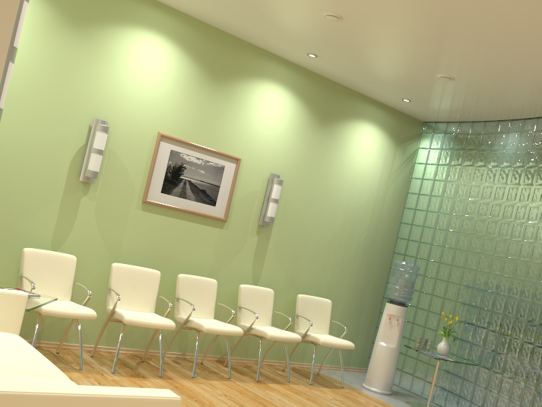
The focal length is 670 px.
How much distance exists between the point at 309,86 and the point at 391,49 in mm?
1587

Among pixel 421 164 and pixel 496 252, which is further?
pixel 421 164

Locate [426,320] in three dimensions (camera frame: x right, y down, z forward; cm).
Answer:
(188, 141, 803)

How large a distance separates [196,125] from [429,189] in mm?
3272

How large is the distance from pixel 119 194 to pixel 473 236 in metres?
4.01

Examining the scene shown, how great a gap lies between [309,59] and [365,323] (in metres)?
3.45

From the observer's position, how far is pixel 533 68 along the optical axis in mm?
5760

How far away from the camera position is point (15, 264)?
5.88m

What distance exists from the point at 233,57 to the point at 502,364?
4.19 meters

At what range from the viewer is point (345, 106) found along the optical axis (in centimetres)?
797

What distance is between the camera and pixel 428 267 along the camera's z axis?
8.22 metres

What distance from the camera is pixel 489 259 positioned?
292 inches

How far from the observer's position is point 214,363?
7.09 m

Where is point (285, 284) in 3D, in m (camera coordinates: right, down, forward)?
(0.17, 0.94, 7.71)

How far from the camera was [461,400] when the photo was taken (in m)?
7.29

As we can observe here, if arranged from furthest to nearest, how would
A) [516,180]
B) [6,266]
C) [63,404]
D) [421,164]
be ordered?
[421,164] → [516,180] → [6,266] → [63,404]

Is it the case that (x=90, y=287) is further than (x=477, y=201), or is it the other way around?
(x=477, y=201)

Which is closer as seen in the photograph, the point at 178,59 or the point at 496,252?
the point at 178,59

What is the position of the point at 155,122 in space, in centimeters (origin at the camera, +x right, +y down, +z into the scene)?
(-111, -77, 654)

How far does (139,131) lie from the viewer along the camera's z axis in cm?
645

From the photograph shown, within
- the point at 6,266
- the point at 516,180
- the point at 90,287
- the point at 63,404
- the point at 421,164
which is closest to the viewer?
the point at 63,404

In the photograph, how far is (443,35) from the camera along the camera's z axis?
5492mm

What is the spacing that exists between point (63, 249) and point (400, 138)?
449 centimetres
